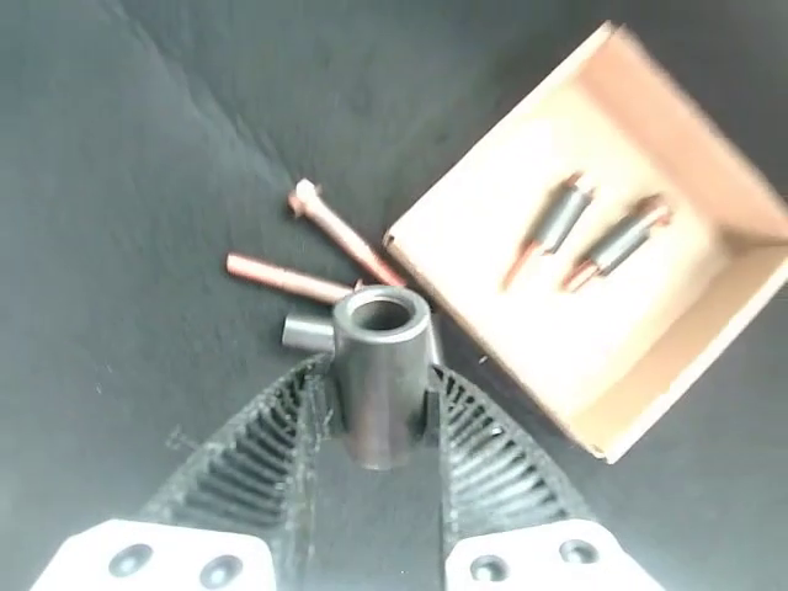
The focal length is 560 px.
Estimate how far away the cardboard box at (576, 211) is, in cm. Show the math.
Physical size ~ 15.7 cm
Endpoints: (493, 127), (718, 355)
Size in the image = sqrt((718 - 493)**2 + (355 - 127)**2) = 320 px
Depth = focal length * physical size / size in the image = 560 * 15.7 / 320 = 27.5 cm
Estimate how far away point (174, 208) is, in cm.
29.6
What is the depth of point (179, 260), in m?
0.29
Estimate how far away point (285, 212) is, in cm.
30.3
